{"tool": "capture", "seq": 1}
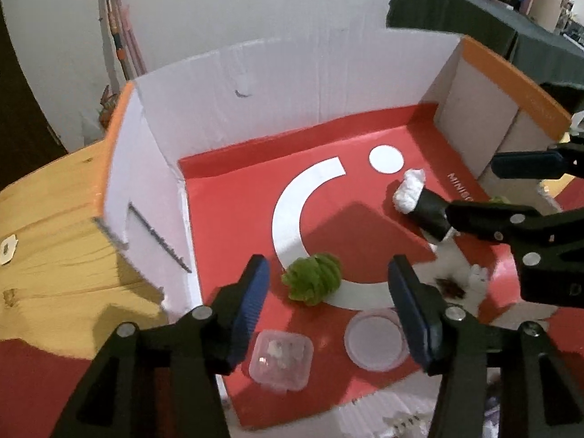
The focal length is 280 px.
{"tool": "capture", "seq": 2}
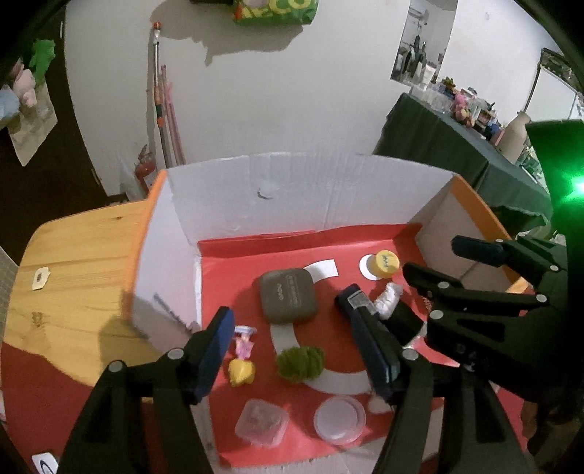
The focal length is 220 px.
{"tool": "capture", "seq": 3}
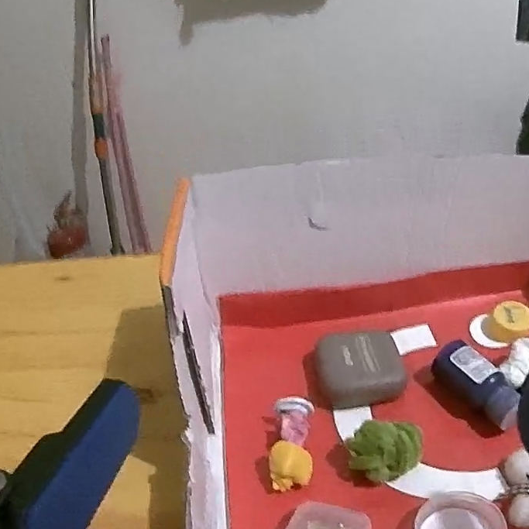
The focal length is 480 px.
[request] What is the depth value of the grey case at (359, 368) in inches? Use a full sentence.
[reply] From the viewpoint of this photo, the grey case at (359, 368) is 9.9 inches away.
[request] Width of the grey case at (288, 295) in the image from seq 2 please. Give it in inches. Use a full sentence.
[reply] To fit around the grey case at (288, 295) in the image from seq 2, the fingers should spread 1.8 inches.
